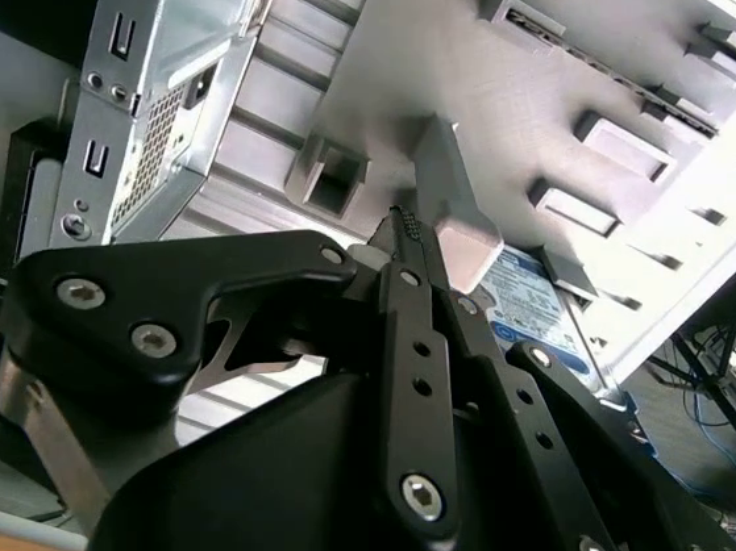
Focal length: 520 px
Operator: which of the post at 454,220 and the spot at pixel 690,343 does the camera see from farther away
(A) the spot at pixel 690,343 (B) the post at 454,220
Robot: (A)
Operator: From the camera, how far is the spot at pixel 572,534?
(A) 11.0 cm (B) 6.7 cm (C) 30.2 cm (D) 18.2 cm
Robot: (B)
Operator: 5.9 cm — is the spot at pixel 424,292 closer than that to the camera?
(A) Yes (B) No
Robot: (B)
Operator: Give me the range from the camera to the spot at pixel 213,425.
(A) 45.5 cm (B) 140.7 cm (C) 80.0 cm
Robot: (A)
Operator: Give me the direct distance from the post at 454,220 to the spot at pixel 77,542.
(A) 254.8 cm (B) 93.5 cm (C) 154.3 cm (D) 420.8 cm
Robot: (B)
